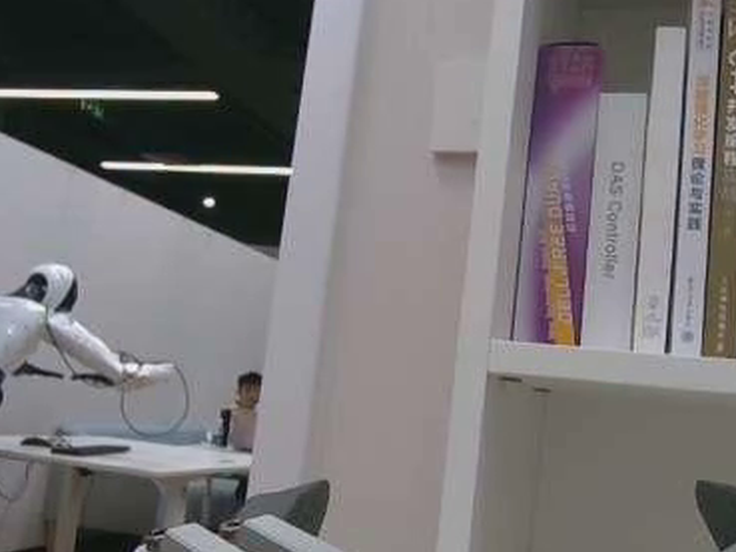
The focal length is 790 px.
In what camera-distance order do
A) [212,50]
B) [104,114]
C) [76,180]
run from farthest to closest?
[104,114], [212,50], [76,180]

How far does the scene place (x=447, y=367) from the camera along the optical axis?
67.8cm

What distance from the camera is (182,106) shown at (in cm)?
676.8

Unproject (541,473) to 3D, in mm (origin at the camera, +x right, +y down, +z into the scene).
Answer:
(141, 162, 622)

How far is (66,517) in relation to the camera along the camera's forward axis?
11.756 feet

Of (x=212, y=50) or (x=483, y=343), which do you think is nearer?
(x=483, y=343)

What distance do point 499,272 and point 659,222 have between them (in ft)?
0.34

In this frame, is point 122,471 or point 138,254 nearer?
point 122,471

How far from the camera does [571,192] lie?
480 millimetres

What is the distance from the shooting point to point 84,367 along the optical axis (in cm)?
274.2

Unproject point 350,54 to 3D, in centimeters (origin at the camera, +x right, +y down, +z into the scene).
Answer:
(-1.6, -20.8, 75.5)

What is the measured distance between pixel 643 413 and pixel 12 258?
13.143 ft

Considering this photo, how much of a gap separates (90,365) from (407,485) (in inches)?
87.60

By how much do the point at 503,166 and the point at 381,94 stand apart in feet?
1.09

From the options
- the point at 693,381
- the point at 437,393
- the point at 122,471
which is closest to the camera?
the point at 693,381

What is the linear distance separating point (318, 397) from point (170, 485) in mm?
2401

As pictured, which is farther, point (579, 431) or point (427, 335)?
point (427, 335)

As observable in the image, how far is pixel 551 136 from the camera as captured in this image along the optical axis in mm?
491

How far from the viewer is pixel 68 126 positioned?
7102 mm

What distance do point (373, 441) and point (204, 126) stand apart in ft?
21.00

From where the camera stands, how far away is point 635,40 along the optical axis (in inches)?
25.98

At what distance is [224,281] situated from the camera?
5570 mm

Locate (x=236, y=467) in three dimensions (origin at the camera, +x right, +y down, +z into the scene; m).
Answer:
(-0.531, 0.782, 3.248)
